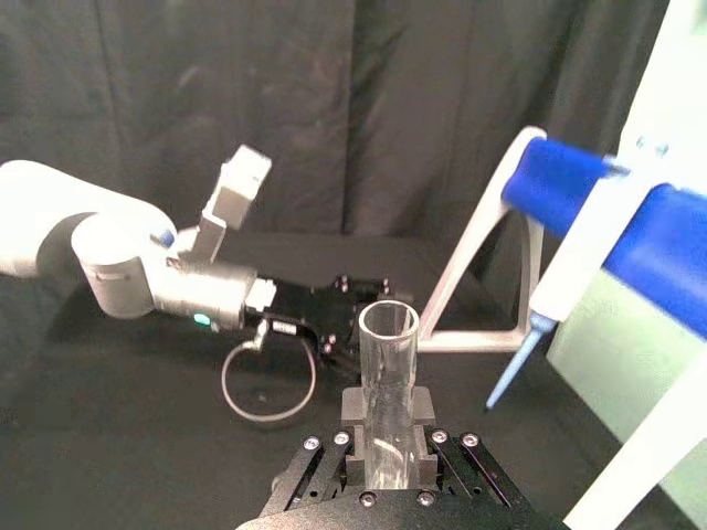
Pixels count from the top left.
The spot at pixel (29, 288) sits 780 millimetres from the camera.
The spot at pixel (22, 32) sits 622 millimetres from the camera.
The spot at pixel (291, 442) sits 394 millimetres from the camera.
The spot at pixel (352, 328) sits 378 millimetres from the camera.
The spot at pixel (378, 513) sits 118 millimetres from the camera.
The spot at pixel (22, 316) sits 803 millimetres from the camera.
